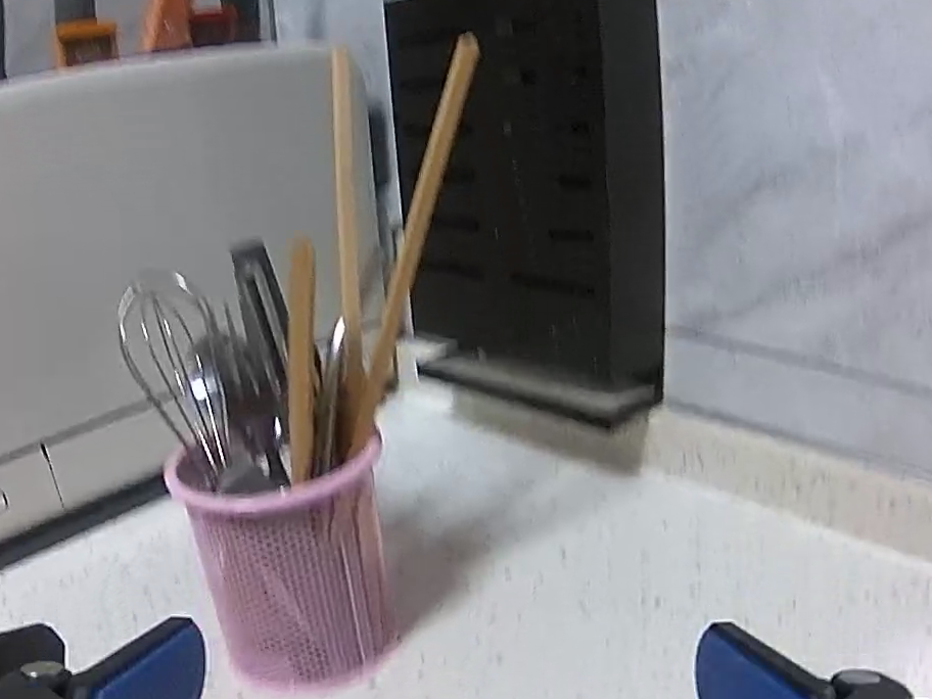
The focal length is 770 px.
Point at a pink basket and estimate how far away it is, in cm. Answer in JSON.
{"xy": [291, 560], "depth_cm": 28.6}
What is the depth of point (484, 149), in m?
0.412
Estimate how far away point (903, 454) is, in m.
0.347
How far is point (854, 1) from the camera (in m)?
0.280
